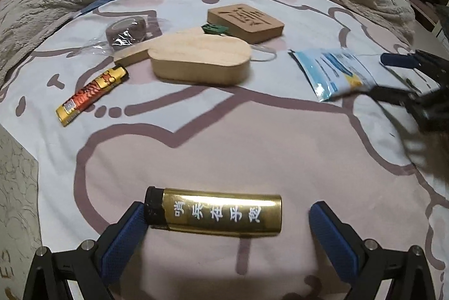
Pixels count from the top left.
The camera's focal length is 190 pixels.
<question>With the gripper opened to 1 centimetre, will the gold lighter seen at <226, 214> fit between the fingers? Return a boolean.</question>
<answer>False</answer>
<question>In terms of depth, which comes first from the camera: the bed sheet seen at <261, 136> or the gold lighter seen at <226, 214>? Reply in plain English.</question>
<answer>The nearer to the camera, of the bed sheet seen at <261, 136> and the gold lighter seen at <226, 214>, is the gold lighter.</answer>
